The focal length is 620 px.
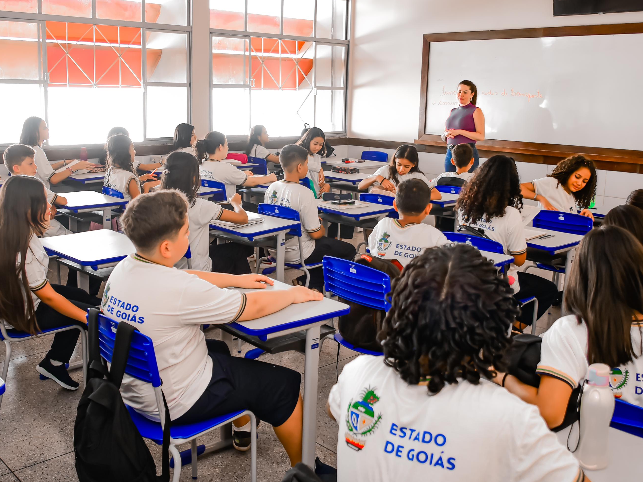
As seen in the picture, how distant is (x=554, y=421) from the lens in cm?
156

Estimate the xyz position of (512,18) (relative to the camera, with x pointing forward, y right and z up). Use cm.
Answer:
(761, 232, 273)

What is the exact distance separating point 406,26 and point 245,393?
7645mm

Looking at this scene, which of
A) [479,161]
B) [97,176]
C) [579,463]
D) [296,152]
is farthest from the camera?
[479,161]

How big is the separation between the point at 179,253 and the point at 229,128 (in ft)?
21.4

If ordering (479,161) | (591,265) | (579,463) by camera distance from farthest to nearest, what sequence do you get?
(479,161) → (591,265) → (579,463)

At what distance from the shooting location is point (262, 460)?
263 cm

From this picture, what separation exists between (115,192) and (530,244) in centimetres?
303

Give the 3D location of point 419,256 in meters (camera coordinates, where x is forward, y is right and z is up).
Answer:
(1.28, 0.20, -0.03)

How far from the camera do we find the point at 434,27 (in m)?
8.38

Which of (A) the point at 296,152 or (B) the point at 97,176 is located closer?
(A) the point at 296,152

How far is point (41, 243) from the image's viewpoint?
10.3 ft

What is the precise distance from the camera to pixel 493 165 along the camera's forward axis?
3.65m

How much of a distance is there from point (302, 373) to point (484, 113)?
5591 mm

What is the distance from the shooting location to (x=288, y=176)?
437 cm

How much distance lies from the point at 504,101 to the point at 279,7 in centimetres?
336

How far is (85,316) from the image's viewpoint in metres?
2.73

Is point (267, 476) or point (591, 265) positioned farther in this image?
point (267, 476)

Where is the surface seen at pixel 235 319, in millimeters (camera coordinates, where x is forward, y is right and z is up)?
(2061, -290, -260)

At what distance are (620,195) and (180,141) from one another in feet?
16.0

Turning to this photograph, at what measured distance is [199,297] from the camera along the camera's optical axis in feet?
6.41

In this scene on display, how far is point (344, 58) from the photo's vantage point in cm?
950
